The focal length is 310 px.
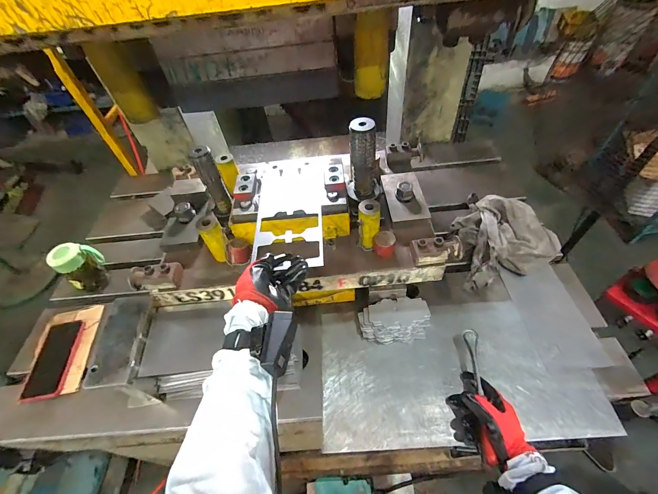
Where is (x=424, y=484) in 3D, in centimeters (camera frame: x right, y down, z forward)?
(35.6, 87.8, 112.7)

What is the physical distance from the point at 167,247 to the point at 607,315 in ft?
4.273

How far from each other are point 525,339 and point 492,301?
0.094m

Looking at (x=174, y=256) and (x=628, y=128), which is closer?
(x=174, y=256)

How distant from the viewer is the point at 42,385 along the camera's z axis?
65.2 centimetres

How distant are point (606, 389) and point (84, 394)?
3.285 feet

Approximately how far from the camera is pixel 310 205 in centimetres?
60.0

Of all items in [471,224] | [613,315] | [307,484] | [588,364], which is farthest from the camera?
[307,484]

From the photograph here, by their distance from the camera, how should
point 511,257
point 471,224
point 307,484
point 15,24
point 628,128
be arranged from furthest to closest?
point 628,128, point 307,484, point 471,224, point 511,257, point 15,24

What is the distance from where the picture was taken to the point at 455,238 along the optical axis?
0.585 meters

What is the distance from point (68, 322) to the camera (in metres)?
0.720

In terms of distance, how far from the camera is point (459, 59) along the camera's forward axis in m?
0.871

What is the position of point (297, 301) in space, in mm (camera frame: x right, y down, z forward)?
(-67, 117, 670)

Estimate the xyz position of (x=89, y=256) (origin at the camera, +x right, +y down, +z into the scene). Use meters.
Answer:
(-0.573, 0.023, 0.762)

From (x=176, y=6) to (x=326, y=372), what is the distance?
1.913ft

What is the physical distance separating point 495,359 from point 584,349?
0.173 metres

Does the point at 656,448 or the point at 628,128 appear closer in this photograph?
the point at 656,448

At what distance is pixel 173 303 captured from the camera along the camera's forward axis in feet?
2.096

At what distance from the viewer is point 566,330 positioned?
0.616 metres

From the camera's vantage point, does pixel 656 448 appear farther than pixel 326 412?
Yes

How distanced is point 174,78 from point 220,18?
13.0 centimetres

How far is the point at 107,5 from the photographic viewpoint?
0.173m

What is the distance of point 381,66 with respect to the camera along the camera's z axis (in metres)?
0.375
